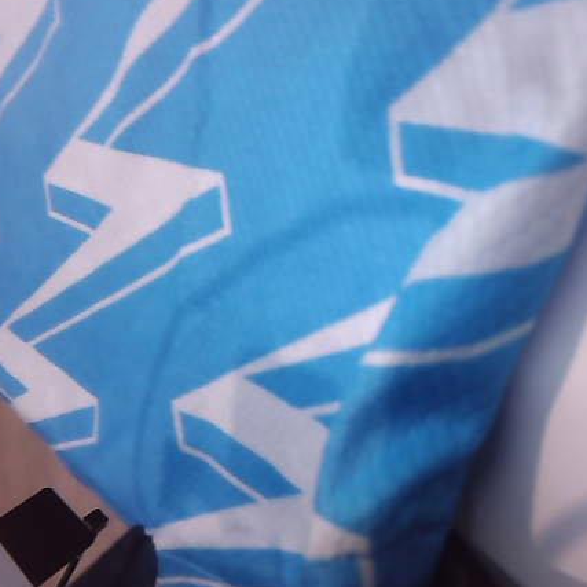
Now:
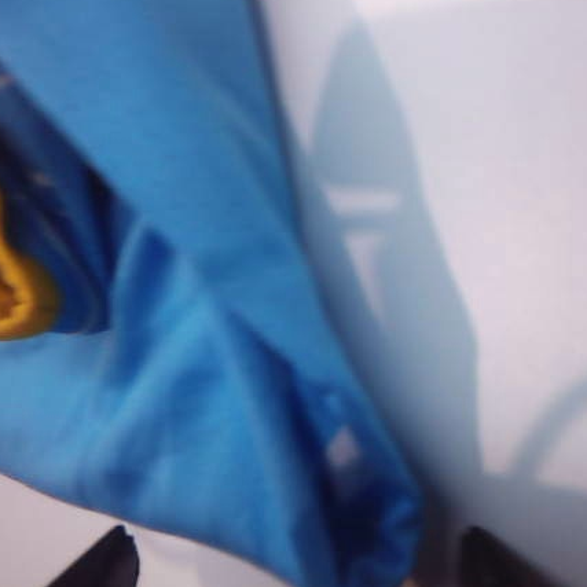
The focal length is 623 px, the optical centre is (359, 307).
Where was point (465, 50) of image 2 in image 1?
out of view
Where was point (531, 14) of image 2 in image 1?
out of view
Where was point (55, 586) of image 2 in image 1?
on the gripper
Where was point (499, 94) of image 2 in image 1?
out of view
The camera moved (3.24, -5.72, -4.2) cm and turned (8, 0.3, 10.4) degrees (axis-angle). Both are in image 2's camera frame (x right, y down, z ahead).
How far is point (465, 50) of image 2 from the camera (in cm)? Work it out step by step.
Match in image 1: out of view, so can't triangulate
Depth ≈ 9.7 cm
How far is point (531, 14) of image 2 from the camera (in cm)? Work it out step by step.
Match in image 1: out of view, so can't triangulate
Depth ≈ 9.1 cm
